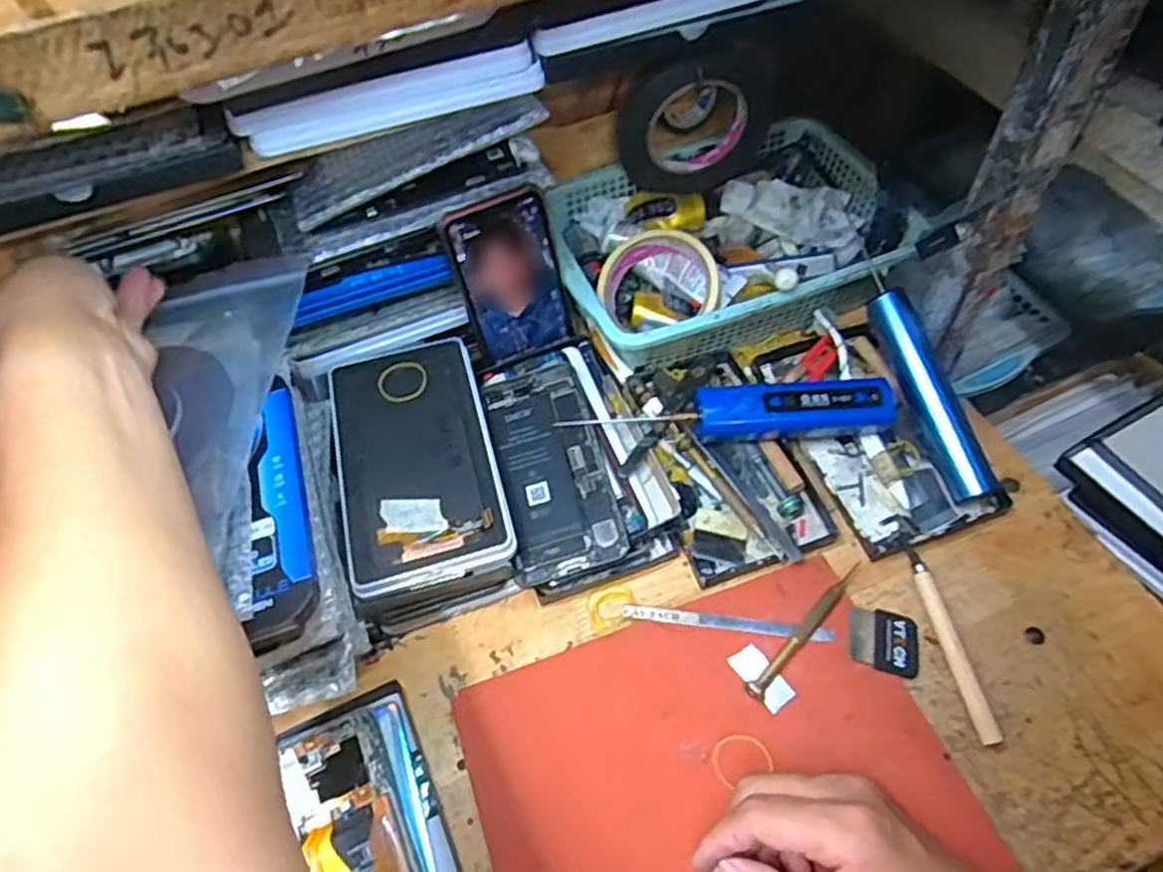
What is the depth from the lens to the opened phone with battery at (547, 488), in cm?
50.9
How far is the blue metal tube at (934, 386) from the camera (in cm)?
51.4
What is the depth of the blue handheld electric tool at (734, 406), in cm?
51.4
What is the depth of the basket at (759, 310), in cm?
59.7
